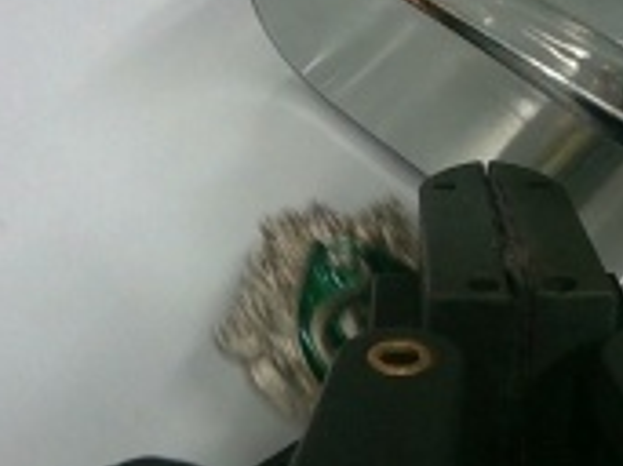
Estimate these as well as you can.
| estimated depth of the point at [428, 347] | 2.8 in. |
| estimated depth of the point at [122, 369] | 4.9 in. |
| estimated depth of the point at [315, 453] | 2.4 in. |
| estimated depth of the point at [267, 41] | 5.8 in. |
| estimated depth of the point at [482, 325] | 3.0 in. |
